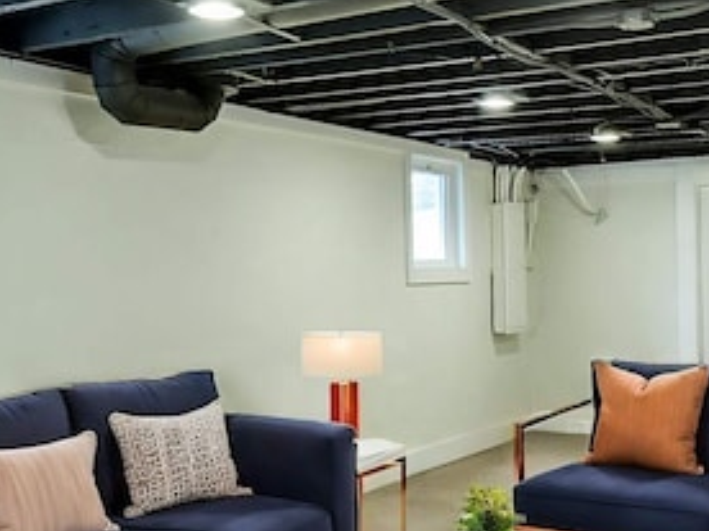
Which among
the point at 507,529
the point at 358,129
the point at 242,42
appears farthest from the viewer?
the point at 358,129

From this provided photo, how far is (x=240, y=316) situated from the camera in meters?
4.89

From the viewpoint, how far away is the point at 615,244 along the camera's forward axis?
753 centimetres

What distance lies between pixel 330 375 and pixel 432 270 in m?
2.17

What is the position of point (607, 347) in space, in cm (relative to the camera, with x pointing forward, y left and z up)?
(754, -200, -65)

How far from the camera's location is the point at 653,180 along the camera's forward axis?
738 centimetres

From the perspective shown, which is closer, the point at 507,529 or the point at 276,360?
the point at 507,529

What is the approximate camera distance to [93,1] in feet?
11.6

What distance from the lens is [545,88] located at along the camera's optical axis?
462 cm

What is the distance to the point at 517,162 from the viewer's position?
7.42 metres

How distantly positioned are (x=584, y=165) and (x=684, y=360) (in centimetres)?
170

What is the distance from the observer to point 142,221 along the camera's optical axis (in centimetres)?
435

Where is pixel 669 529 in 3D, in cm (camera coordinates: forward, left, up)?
(370, -123, -103)

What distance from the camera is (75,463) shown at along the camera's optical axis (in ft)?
10.8

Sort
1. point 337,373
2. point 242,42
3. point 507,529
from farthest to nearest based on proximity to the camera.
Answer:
point 337,373 > point 242,42 > point 507,529

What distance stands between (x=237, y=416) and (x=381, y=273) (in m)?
2.15

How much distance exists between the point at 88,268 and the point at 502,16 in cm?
201

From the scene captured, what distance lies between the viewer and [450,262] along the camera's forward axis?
6818mm

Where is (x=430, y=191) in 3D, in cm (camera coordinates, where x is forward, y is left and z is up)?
(674, -53, 52)

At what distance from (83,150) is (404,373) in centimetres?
280

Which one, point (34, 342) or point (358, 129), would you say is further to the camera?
point (358, 129)

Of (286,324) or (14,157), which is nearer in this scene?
(14,157)

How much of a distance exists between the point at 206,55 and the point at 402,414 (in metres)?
2.98
